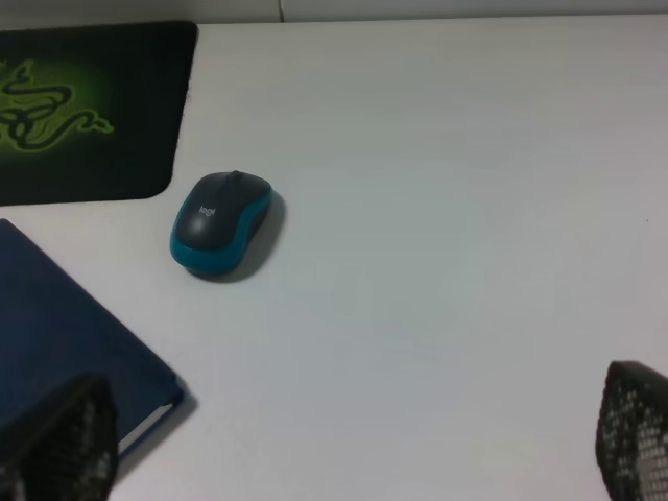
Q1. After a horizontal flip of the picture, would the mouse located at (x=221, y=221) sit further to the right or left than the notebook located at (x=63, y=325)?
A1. left

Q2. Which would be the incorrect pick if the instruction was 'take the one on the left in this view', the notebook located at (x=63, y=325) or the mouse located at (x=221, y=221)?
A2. the mouse

